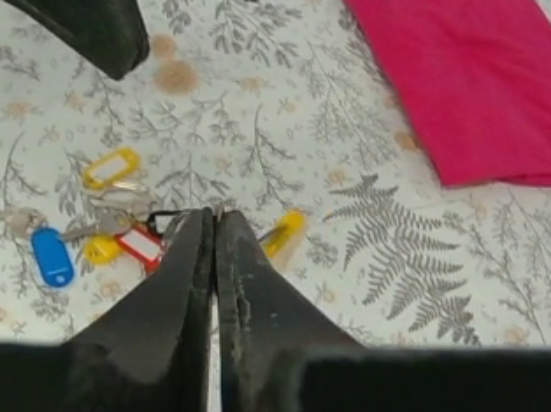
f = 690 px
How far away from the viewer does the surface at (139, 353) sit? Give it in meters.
0.074 meters.
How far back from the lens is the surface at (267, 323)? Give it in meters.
0.087 meters.
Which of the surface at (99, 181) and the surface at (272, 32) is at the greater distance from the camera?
The surface at (272, 32).
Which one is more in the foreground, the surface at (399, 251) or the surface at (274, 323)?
The surface at (274, 323).
